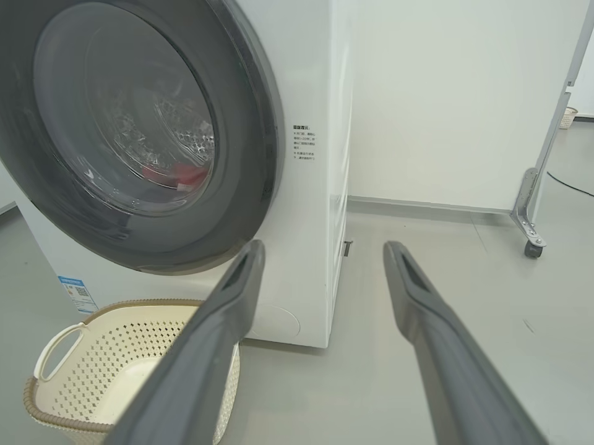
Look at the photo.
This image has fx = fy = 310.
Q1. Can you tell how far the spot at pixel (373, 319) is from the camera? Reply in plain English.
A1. Roughly 0.679 metres.

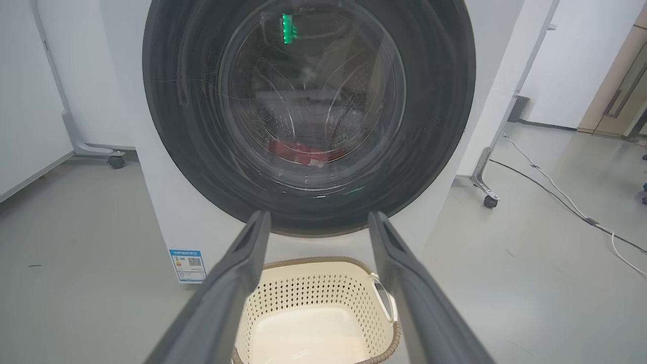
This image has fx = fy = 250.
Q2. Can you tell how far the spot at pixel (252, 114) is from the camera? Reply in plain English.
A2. Roughly 0.432 metres.

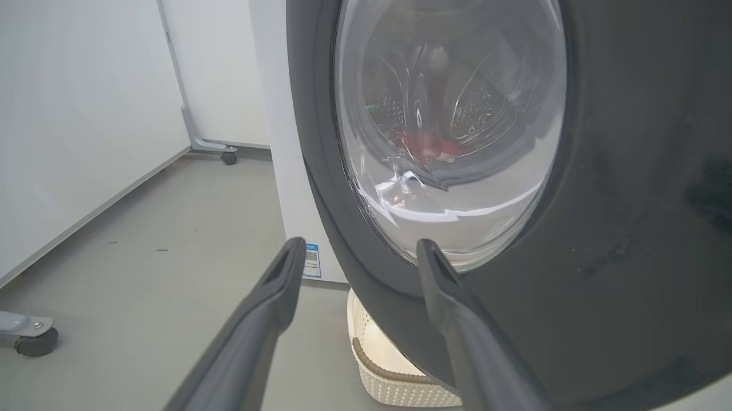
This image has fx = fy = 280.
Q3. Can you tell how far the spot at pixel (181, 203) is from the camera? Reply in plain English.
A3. Roughly 0.894 metres.

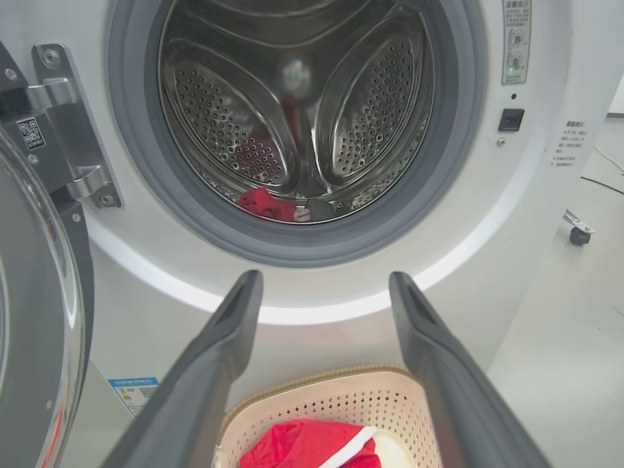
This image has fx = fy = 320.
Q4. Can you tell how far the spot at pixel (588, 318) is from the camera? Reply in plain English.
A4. Roughly 0.654 metres.

